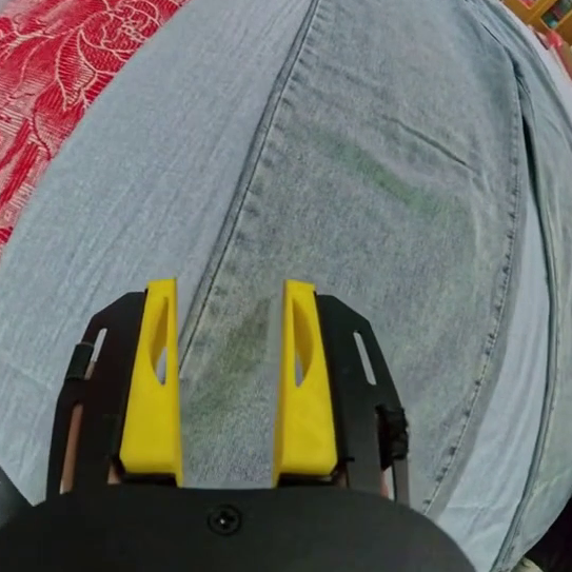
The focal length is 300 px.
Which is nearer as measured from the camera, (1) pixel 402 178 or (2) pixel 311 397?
(2) pixel 311 397

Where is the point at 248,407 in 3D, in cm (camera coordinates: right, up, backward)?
(-2.3, -8.1, -18.9)

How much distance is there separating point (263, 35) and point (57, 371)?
0.35 metres

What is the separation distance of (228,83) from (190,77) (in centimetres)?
3.4

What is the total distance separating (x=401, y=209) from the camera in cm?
24.0

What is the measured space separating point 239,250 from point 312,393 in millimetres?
138

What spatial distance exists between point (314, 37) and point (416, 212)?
20.8cm

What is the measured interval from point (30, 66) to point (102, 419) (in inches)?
13.71

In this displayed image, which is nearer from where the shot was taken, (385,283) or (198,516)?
(198,516)

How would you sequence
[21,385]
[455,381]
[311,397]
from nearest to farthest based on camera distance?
[311,397] → [21,385] → [455,381]

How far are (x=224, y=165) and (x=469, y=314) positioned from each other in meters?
0.24

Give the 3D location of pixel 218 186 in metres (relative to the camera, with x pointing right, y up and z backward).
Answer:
(-0.046, 0.071, -0.203)

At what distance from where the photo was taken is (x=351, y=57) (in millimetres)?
257

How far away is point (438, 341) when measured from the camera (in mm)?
235

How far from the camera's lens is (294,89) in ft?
0.76

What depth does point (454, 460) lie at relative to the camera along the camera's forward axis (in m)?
0.23

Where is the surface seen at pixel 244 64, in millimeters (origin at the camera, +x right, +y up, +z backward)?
(-28, 200, -225)

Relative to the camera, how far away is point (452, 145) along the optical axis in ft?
0.90

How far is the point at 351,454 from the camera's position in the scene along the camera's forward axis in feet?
0.22

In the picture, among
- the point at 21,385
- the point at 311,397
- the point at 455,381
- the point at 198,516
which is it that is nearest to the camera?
the point at 198,516

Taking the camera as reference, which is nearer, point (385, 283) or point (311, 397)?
point (311, 397)

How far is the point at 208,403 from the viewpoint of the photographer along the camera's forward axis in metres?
0.18

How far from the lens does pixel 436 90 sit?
0.934ft
